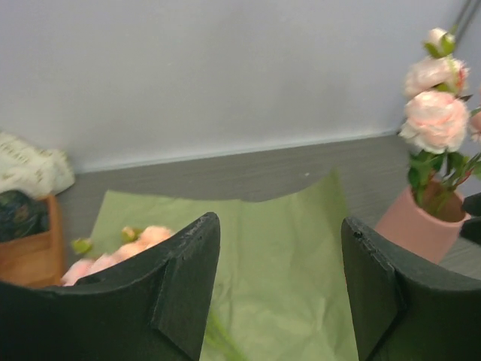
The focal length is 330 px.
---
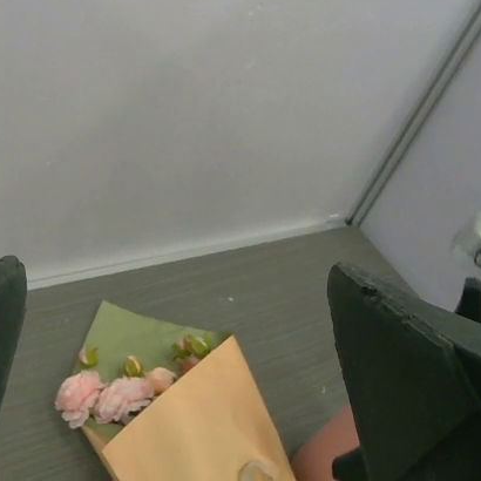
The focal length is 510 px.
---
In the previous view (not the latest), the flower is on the right.
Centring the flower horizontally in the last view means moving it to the right.
